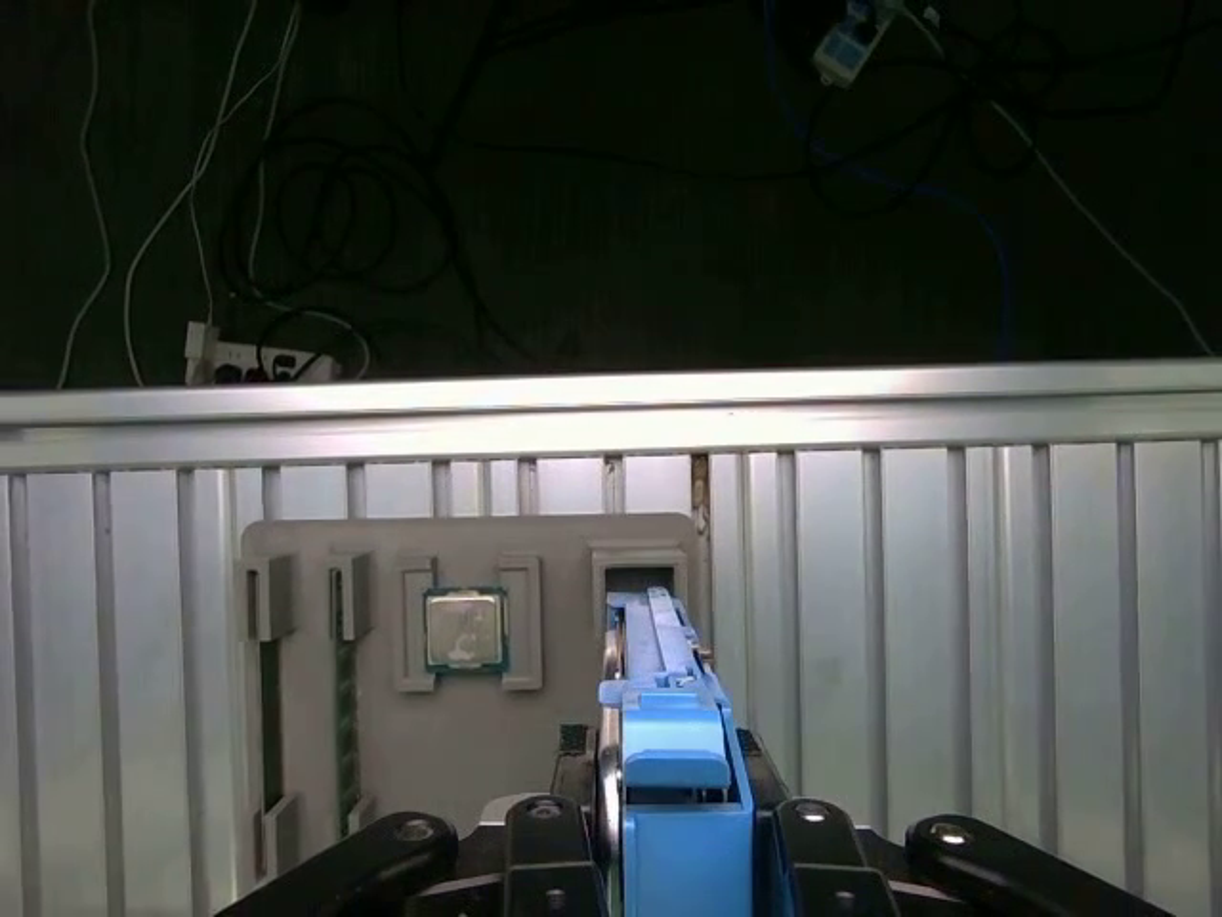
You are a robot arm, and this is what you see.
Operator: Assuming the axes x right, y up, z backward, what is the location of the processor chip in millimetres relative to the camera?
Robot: -63, -70, -330
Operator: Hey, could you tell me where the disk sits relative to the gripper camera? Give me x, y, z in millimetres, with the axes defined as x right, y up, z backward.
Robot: 12, -47, -177
